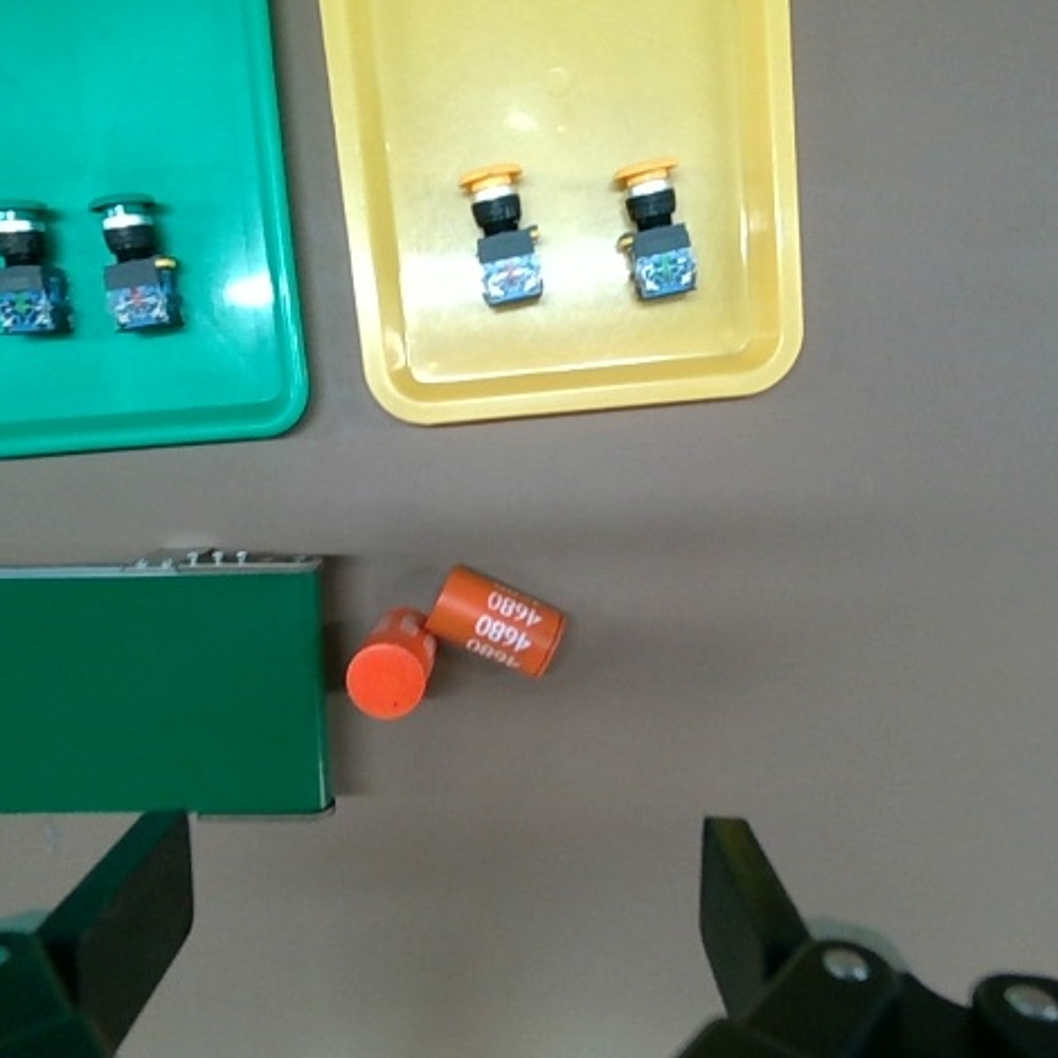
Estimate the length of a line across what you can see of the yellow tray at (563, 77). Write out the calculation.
Actual size ~ 26.9 cm
Opposite edges: (345, 202), (795, 182)
Size in pixels = sqrt((795 - 345)**2 + (202 - 182)**2) = 450 px
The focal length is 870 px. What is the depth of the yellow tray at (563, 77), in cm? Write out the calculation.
Distance from the camera = focal length * actual size / size in pixels = 870 * 26.9 / 450 = 52.0 cm
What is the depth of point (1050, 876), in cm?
59.9
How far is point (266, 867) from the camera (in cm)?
60.6
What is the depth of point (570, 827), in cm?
59.8
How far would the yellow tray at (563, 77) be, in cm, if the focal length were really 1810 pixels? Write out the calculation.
Distance from the camera = focal length * actual size / size in pixels = 1810 * 26.9 / 450 = 108.2 cm
